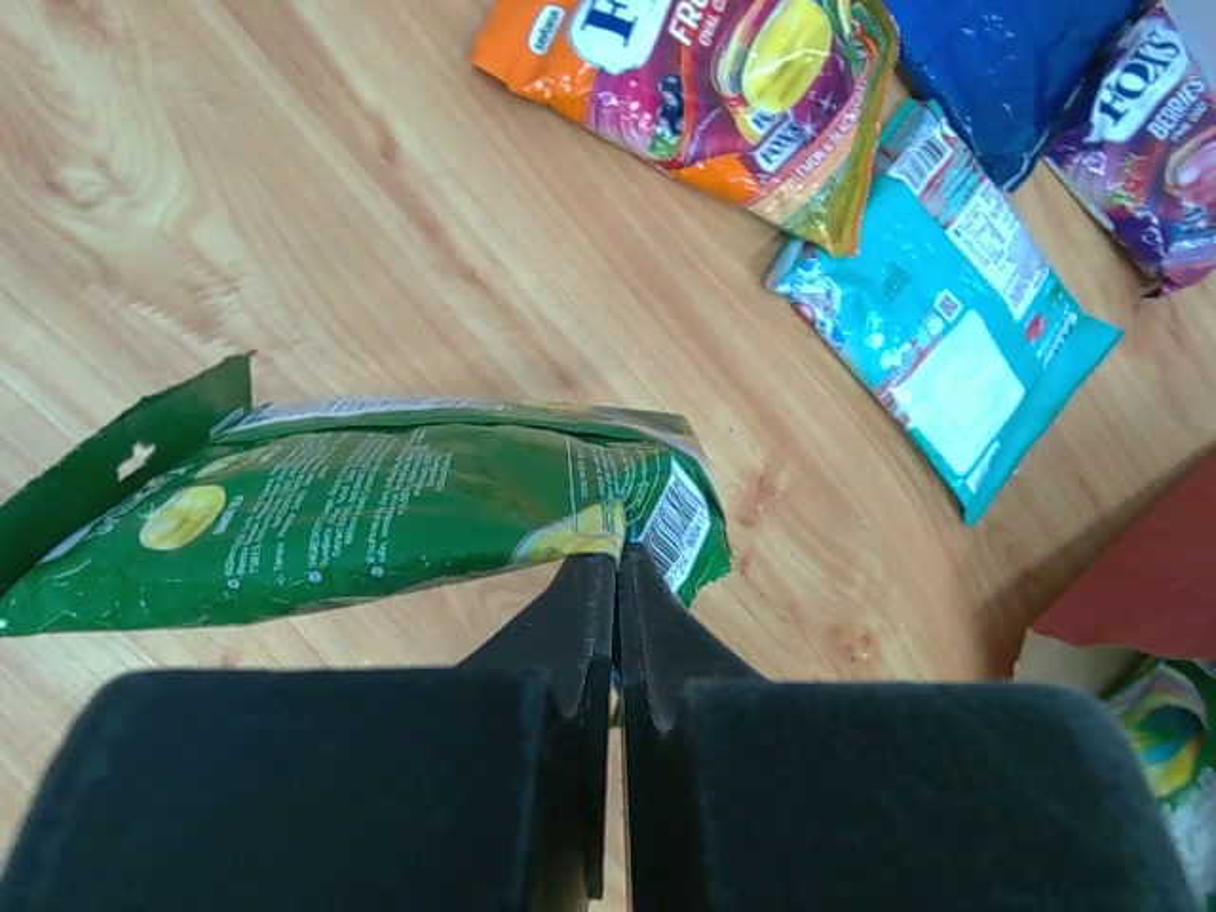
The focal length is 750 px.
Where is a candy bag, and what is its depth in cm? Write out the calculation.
Pixel: (749, 99)
Endpoints: (476, 49), (876, 130)
Span in pixels = √((876 − 476)² + (130 − 49)²) = 408 px
Physical span ≈ 17.5 cm
Distance = focal length × physical span / span in pixels = 750 × 17.5 / 408 = 32.2 cm
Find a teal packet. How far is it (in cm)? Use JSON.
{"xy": [952, 318], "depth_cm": 34.2}
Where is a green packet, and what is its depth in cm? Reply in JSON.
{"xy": [217, 508], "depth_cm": 14.4}
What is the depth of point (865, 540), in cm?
35.6
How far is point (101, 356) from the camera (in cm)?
24.4
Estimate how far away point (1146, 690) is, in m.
0.394
